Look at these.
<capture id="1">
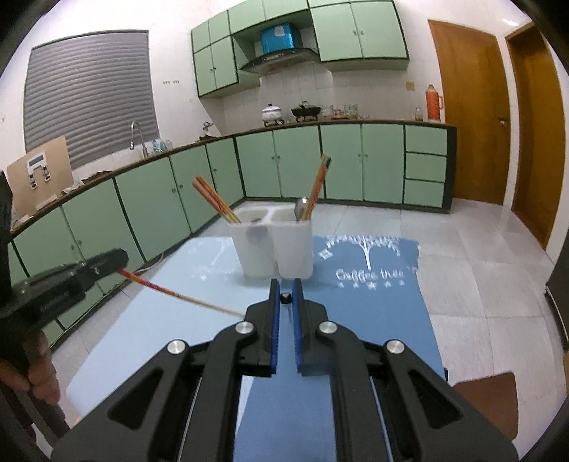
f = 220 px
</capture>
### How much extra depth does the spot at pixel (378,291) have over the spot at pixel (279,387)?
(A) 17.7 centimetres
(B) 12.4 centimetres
B

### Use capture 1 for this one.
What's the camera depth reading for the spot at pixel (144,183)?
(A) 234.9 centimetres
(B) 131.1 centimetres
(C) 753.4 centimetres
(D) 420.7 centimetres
B

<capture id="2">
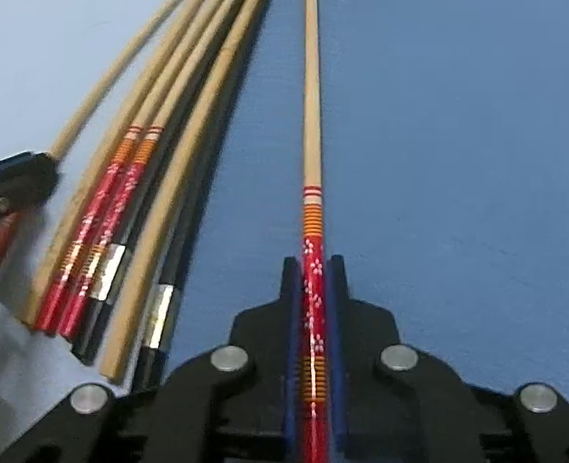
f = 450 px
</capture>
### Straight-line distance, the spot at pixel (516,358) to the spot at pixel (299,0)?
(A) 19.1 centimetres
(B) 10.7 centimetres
A

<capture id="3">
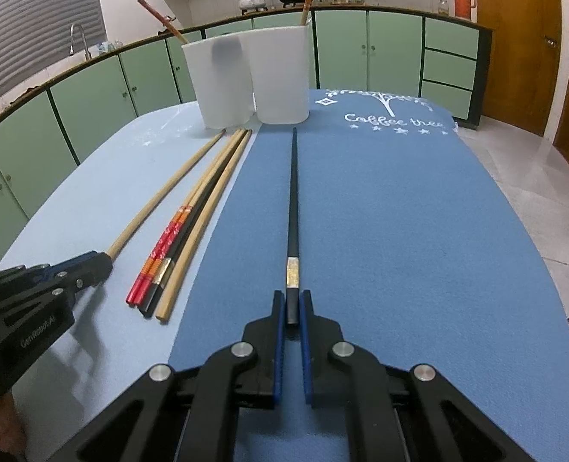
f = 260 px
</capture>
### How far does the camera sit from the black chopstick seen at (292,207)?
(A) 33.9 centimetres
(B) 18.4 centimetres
B

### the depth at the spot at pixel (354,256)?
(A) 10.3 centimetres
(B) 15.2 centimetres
B

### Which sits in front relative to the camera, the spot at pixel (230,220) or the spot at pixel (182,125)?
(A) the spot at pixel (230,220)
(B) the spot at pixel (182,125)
A

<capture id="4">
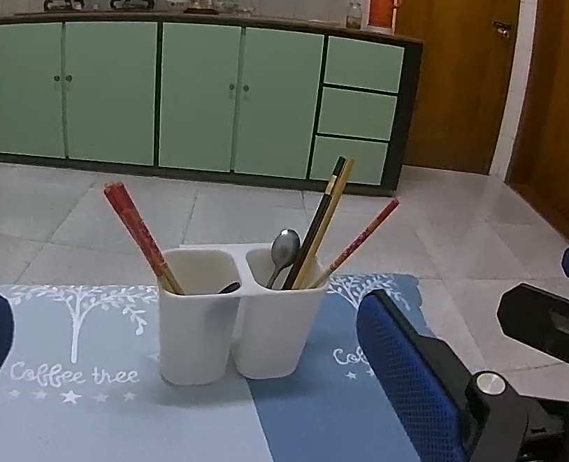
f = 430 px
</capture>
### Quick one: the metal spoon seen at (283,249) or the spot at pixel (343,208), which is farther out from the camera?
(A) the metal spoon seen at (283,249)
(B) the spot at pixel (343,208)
B

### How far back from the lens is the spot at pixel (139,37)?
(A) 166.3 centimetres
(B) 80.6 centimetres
A

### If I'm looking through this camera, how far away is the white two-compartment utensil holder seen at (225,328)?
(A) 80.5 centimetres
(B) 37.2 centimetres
B

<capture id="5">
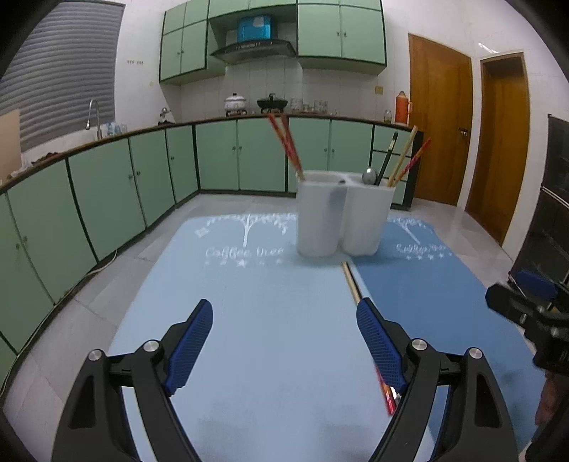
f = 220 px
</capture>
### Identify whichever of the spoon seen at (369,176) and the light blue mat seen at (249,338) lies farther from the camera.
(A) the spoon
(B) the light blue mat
A

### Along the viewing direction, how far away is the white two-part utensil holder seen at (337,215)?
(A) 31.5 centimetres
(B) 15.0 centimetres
A

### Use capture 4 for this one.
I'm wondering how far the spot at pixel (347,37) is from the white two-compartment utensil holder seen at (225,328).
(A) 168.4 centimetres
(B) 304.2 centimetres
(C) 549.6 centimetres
A

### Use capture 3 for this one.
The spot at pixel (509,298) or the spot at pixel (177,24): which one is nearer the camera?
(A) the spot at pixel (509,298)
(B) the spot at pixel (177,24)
A

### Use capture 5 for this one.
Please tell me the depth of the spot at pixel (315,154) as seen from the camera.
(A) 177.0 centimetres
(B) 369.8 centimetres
A

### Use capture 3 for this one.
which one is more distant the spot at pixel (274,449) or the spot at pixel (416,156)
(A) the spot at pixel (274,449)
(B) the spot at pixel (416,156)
B

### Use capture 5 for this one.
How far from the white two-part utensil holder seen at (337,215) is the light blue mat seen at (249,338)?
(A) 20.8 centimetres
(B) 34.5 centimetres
A

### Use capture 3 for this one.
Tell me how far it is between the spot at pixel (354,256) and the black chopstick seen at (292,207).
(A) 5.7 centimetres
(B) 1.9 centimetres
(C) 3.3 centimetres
A

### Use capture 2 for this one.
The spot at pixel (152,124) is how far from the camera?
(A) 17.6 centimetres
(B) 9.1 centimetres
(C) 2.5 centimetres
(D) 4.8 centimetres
A

